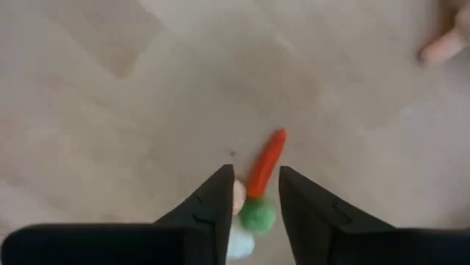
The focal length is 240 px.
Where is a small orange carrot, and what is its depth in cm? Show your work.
Pixel: (266, 162)
Edge pixels: (251, 198), (281, 130)
Size in the image = √((281 - 251)² + (198 - 130)²) = 74 px
Physical size ≈ 5.6 cm
Depth = focal length × physical size / size in the image = 240 × 5.6 / 74 = 18.2 cm
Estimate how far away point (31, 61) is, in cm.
15.6
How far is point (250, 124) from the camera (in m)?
0.166
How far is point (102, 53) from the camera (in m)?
0.152
